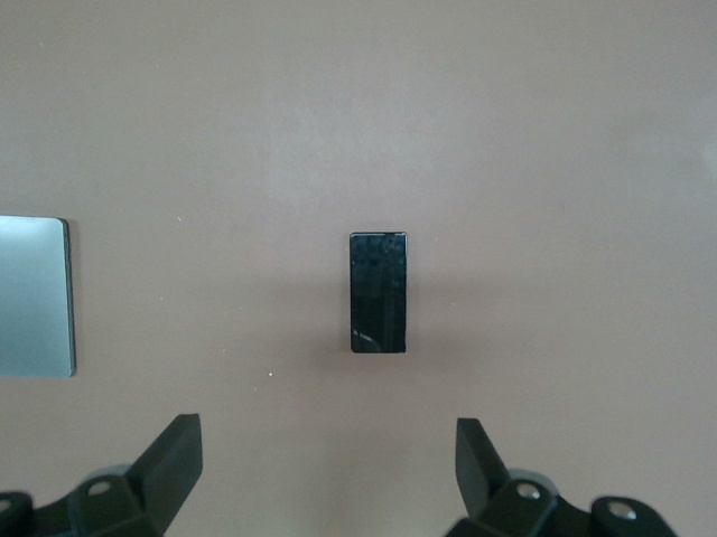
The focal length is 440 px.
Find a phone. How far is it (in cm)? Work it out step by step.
Location: (378, 291)
Endpoints: (378, 233), (378, 352)
Apparent size = 352 - 233 = 119 px
Real size ~ 15.5 cm
Distance = focal length * real size / apparent size = 440 * 15.5 / 119 = 57.3 cm
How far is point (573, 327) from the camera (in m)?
0.57
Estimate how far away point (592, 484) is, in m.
0.60
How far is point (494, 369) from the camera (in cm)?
57.6
